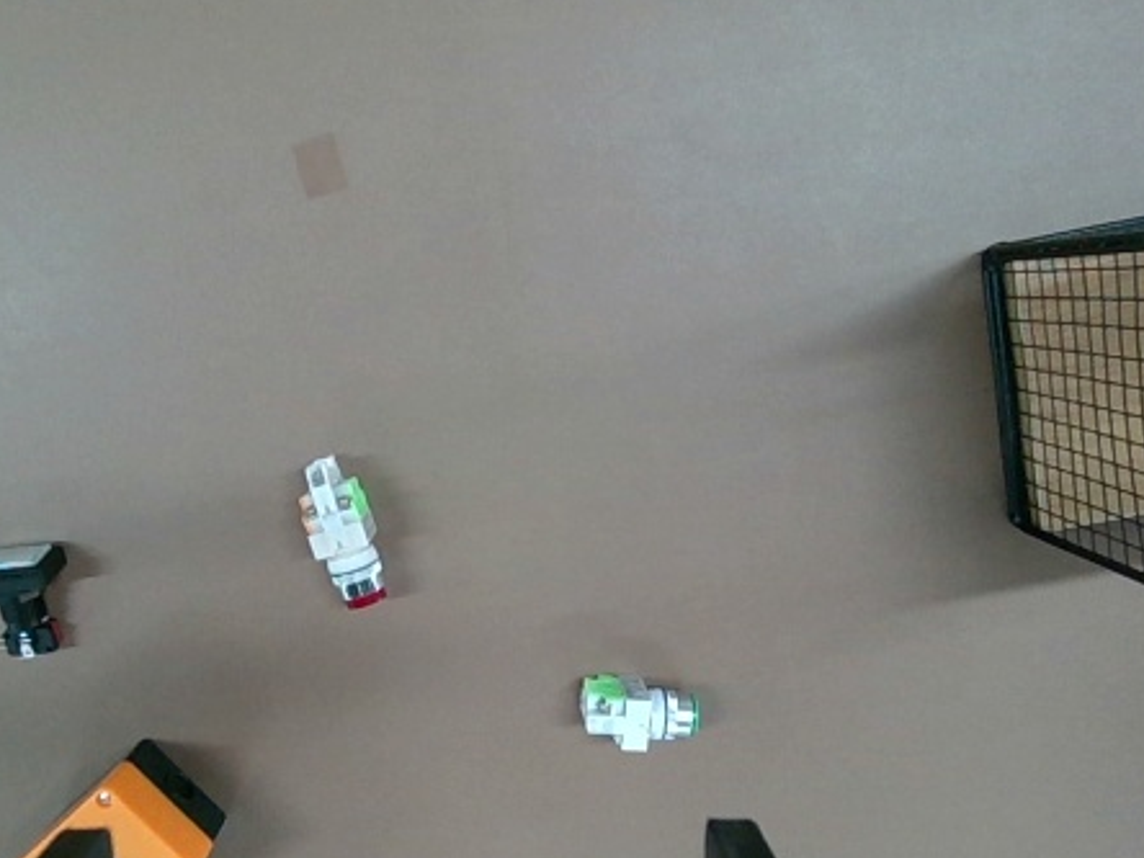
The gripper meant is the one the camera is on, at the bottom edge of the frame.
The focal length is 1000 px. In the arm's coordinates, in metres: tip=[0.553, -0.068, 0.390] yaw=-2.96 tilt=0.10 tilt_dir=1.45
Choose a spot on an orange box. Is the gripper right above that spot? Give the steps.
Orange box: at (158, 820)
Where the gripper would land: (481, 453)
Error right in the image ~ -0.177 m
Error up in the image ~ -0.188 m
Image right, in the arm's axes = (cos(yaw), sin(yaw)) = (cos(-2.96), sin(-2.96)) = (-0.984, -0.181)
Image up, in the arm's axes = (-sin(yaw), cos(yaw)) = (0.181, -0.984)
Move = error right * image right + error up * image up = -0.177 * (-0.984, -0.181) + (-0.188) * (0.181, -0.984) = (0.140, 0.217) m
New position = tip + move = (0.553, -0.068) + (0.140, 0.217) = (0.693, 0.149) m
Length of the move = sqrt(0.140**2 + 0.217**2) = 0.258 m
Lined up (within 0.02 m)? 0.258 >= 0.02, so no
